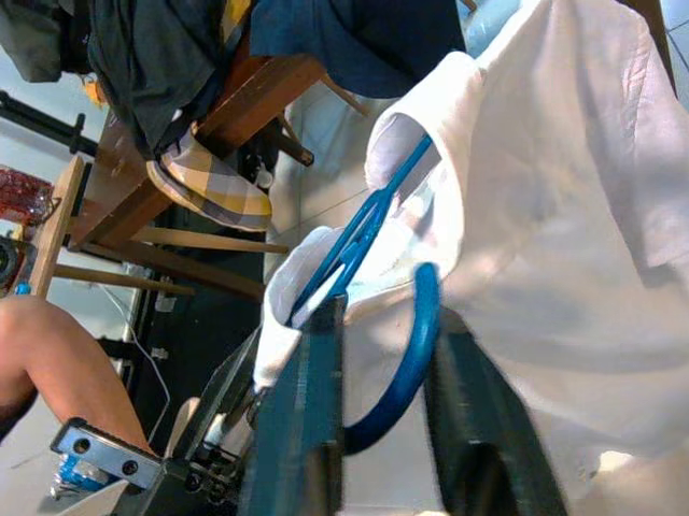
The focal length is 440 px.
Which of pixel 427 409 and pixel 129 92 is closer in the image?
pixel 427 409

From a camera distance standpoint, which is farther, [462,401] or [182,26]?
[182,26]

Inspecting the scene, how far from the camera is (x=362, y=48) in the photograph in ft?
1.596

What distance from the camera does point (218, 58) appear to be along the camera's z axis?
0.617 m

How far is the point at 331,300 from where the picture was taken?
96 millimetres

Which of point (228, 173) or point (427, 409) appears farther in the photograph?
point (228, 173)

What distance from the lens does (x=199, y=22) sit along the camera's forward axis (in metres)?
0.596

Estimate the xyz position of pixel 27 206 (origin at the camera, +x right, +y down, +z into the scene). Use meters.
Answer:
(-0.813, -0.117, 1.125)

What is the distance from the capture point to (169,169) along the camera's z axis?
27.38 inches

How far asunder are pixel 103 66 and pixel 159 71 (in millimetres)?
130

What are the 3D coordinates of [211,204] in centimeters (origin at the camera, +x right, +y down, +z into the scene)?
(-22.2, -8.0, 74.1)

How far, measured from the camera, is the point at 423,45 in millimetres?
505

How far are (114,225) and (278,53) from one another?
52.4cm

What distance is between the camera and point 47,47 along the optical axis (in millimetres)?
1002

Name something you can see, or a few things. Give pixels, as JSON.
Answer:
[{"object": "blue hanger", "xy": [426, 312]}]

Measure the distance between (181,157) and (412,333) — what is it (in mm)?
655

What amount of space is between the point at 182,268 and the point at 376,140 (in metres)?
0.975

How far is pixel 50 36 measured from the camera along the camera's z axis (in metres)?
0.997
